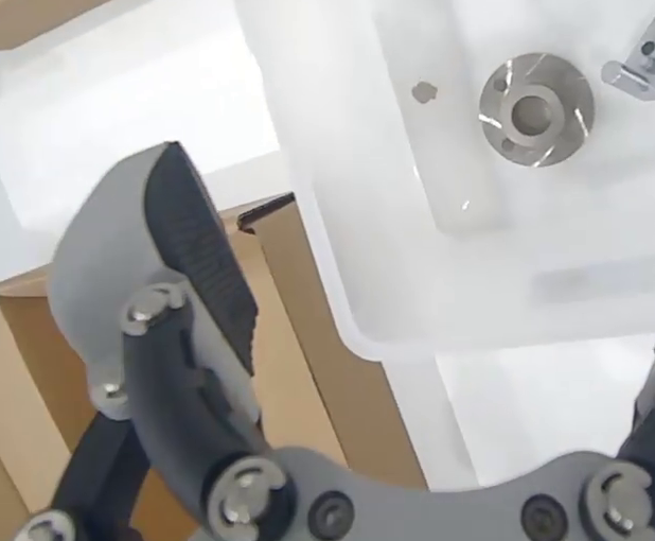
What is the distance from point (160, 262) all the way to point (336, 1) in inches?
7.76

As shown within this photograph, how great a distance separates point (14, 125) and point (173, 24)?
158mm

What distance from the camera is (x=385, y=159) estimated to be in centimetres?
25.8

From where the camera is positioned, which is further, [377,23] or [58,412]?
[58,412]

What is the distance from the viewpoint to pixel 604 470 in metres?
0.063

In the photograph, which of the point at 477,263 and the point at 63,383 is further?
the point at 63,383

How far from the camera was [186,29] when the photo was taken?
284 mm

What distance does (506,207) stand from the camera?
253 millimetres

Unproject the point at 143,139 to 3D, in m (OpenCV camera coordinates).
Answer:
(-0.116, -0.082, 0.327)

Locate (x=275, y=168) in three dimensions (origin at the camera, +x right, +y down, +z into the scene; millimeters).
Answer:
(-31, -59, 298)

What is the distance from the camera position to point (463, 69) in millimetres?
233

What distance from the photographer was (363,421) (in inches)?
12.34

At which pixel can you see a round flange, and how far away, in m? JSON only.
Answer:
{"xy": [534, 110], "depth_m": 0.221}

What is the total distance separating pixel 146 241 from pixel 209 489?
0.042 m

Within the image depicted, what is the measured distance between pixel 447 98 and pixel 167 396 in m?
0.208

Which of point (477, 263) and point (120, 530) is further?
point (477, 263)

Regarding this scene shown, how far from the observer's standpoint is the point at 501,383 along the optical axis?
0.297 m

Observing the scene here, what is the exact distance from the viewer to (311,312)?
0.292 meters
